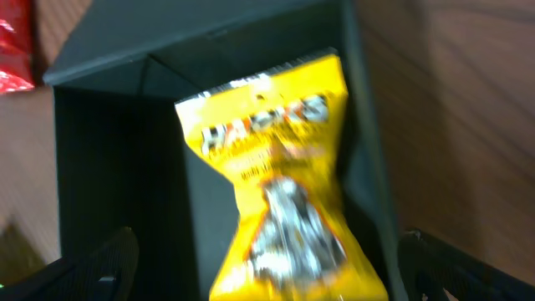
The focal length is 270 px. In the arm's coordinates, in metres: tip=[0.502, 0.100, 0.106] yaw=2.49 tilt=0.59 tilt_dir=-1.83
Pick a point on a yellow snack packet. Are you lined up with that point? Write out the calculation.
Yellow snack packet: at (262, 125)
Going straight down, the gripper lands at: (303, 212)
Offset right in the image ≈ -0.020 m
Offset up in the image ≈ 0.058 m
Image right, in the arm's axes = (cos(yaw), sin(yaw)) = (cos(2.49), sin(2.49)) = (-0.795, 0.606)
Image up, in the arm's axes = (-sin(yaw), cos(yaw)) = (-0.606, -0.795)
Move = offset right · image right + offset up · image up = -0.020 · (-0.795, 0.606) + 0.058 · (-0.606, -0.795) = (-0.019, -0.058) m
New position = tip + move = (0.502, 0.100) + (-0.019, -0.058) = (0.483, 0.042) m
Distance to move = √((-0.019)² + (-0.058)²) = 0.061 m
Lined up (within 0.02 m)? 0.061 ≥ 0.02, so no
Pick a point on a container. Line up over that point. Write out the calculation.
Container: at (153, 50)
Going straight down, the gripper lands at: (303, 212)
Offset right in the image ≈ -0.079 m
Offset up in the image ≈ 0.100 m
Image right, in the arm's axes = (cos(yaw), sin(yaw)) = (cos(2.49), sin(2.49)) = (-0.795, 0.606)
Image up, in the arm's axes = (-sin(yaw), cos(yaw)) = (-0.606, -0.795)
Move = offset right · image right + offset up · image up = -0.079 · (-0.795, 0.606) + 0.100 · (-0.606, -0.795) = (0.002, -0.127) m
New position = tip + move = (0.502, 0.100) + (0.002, -0.127) = (0.504, -0.027) m
Distance to move = √(0.002² + (-0.127)²) = 0.127 m
Already lined up (within 0.02 m)? 0.127 ≥ 0.02, so no
